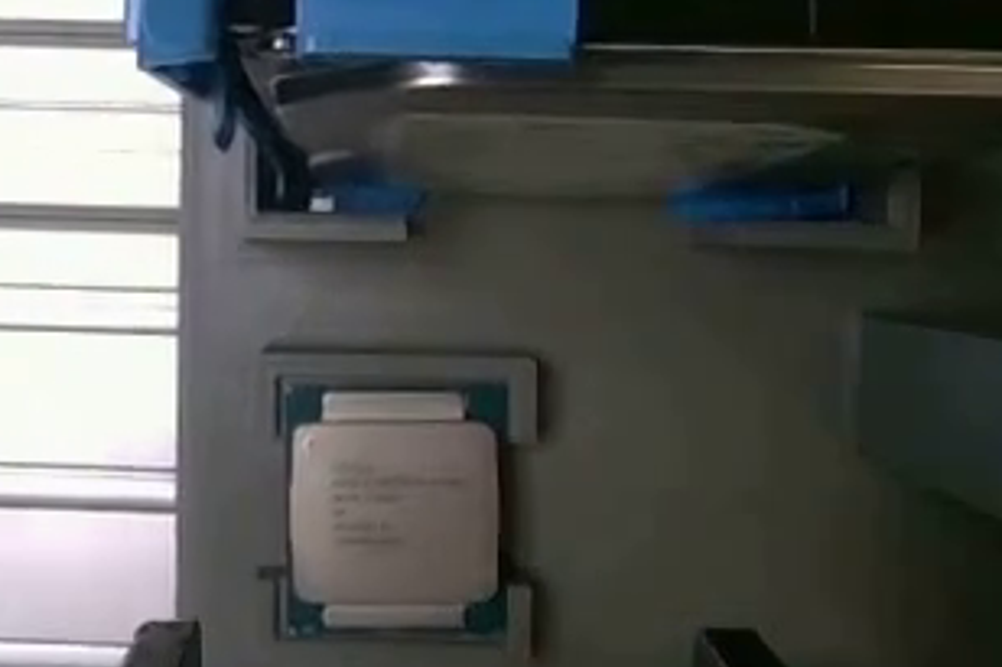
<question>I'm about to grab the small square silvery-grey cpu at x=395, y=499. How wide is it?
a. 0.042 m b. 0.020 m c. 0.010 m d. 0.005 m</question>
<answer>a. 0.042 m</answer>
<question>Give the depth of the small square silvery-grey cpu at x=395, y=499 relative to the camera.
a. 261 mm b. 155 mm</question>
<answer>a. 261 mm</answer>
